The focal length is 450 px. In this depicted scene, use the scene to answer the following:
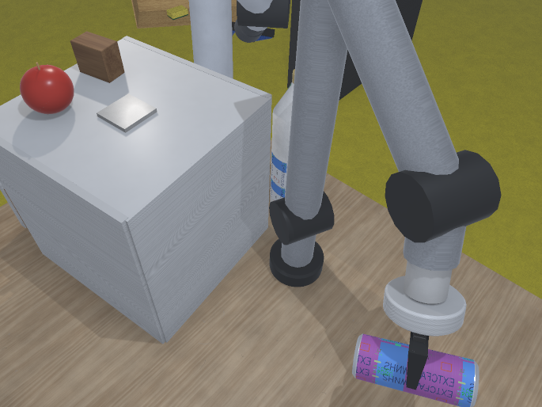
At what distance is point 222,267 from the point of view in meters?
0.790

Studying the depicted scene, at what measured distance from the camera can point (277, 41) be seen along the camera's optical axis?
2603 millimetres

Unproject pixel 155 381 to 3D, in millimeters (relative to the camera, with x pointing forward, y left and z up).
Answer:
(691, 175, -269)

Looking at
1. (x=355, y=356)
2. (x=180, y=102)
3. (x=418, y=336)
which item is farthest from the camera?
(x=180, y=102)

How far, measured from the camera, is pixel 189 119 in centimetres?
62.8

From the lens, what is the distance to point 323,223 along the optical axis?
2.332 feet

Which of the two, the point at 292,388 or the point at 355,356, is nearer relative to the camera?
the point at 355,356

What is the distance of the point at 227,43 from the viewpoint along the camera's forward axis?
797 millimetres

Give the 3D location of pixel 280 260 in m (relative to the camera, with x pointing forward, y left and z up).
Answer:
(0.801, -0.016, -0.101)

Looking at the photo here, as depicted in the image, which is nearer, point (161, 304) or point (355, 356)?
point (355, 356)

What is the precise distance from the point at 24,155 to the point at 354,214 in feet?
1.979

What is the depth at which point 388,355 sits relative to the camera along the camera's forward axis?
533mm

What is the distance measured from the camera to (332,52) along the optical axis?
1.585 feet

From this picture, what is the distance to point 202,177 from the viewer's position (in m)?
0.601

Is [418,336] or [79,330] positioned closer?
[418,336]

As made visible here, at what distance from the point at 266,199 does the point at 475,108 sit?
175.7 cm

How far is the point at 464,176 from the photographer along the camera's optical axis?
0.432 m

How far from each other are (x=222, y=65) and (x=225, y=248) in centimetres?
33.0

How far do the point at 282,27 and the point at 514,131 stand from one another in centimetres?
159.6

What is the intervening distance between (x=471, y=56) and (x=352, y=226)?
2.064 m

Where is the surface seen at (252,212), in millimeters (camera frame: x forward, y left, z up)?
(793, 33, -16)

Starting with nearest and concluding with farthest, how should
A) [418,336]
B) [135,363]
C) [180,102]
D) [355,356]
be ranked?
[418,336], [355,356], [180,102], [135,363]

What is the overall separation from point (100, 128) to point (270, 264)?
37.5cm
